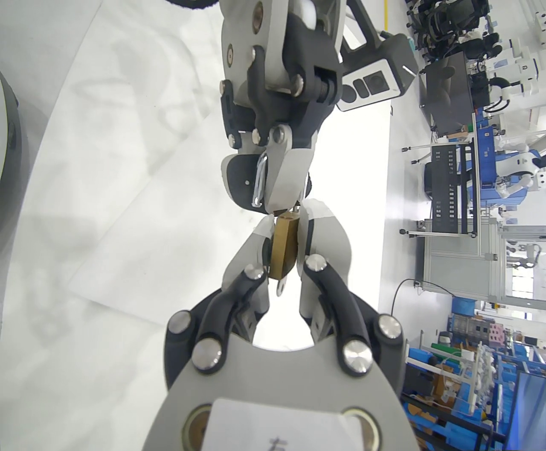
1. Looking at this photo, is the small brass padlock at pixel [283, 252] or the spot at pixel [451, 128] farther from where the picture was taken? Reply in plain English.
Probably the spot at pixel [451, 128].
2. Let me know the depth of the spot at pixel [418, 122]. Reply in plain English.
Maybe 3.15 meters.
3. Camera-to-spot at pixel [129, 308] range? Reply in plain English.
Maybe 0.18 meters.
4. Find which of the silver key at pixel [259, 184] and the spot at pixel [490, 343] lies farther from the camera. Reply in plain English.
The farther one is the spot at pixel [490, 343].
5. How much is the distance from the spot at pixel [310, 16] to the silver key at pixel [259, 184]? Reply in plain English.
That's roughly 0.08 meters.
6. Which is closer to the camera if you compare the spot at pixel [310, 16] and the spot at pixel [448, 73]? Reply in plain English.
The spot at pixel [310, 16] is in front.
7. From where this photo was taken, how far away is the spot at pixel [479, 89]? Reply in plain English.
I'd say 2.94 meters.
